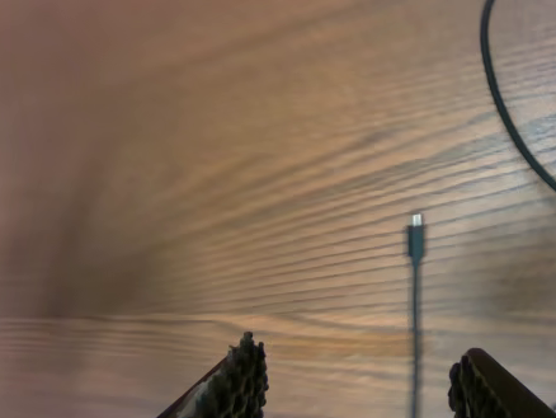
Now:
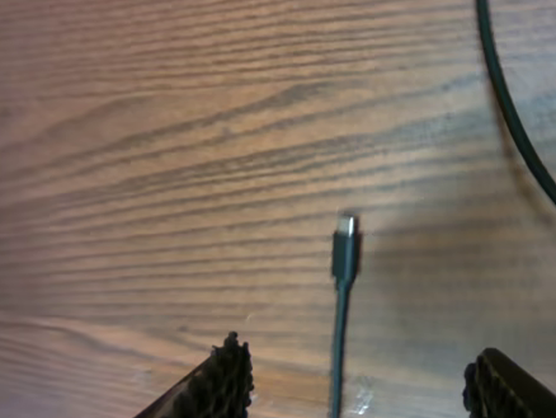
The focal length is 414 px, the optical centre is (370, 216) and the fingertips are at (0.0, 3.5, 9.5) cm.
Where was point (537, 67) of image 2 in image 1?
[530, 103]
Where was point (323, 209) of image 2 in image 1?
[397, 212]
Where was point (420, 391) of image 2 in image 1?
[478, 335]
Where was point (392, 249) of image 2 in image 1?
[447, 234]
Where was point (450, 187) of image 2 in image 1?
[482, 187]
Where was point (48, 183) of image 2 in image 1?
[204, 218]
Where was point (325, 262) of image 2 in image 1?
[400, 249]
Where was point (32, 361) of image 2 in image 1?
[190, 348]
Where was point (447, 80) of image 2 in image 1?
[472, 117]
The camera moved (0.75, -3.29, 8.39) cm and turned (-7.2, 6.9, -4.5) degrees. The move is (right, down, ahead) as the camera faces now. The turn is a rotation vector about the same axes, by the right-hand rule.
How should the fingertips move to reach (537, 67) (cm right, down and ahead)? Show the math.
In image 1: (530, 103)
Lens distortion: small
With the camera's turn undone = (530, 103) rotated by (7.2, -6.9, 4.5) degrees = (490, 62)
Parallax in x = 490 - 537 = -47 px
Pixels from centre = 490 - 370 = 120 px
Depth = (focal length * move right - pixels from centre * move ahead) / parallax = (414 * 0.75 - 120 * 8.39) / (-47) = (310.5 - 1006.8) / (-47) = -696.3 / (-47) = 14.8 cm
Right of the camera = (x - centre x) * depth / focal length = (537 - 370) * 14.8 / 414 = 6.0 cm
Down from the camera = (y - centre y) * depth / focal length = (67 - 216) * 14.8 / 414 = -5.3 cm
From the fingertips = (right, down, depth) - fingertips = (6.0, -5.3, 14.8) - (0.0, 3.5, 9.5) = (6.0, -8.8, 5.3) cm
Between the fingers? no
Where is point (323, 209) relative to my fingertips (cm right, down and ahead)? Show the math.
In image 1: (397, 212)
Lens distortion: small
With the camera's turn undone = (397, 212) rotated by (7.2, -6.9, 4.5) degrees = (349, 160)
Parallax in y = 160 - 209 = -49 px
Pixels from centre = 160 - 216 = -56 px
Depth = (focal length * move down - pixels from centre * move ahead) / parallax = (414 * (-3.29) - (-56) * 8.39) / (-49) = (-1362.06 - (-469.84)) / (-49) = -892.22 / (-49) = 18.2 cm
Right of the camera = (x - centre x) * depth / focal length = (323 - 370) * 18.2 / 414 = -2.1 cm
Down from the camera = (y - centre y) * depth / focal length = (209 - 216) * 18.2 / 414 = -0.3 cm
From the fingertips = (right, down, depth) - fingertips = (-2.1, -0.3, 18.2) - (0.0, 3.5, 9.5) = (-2.1, -3.8, 8.7) cm
Between the fingers? no
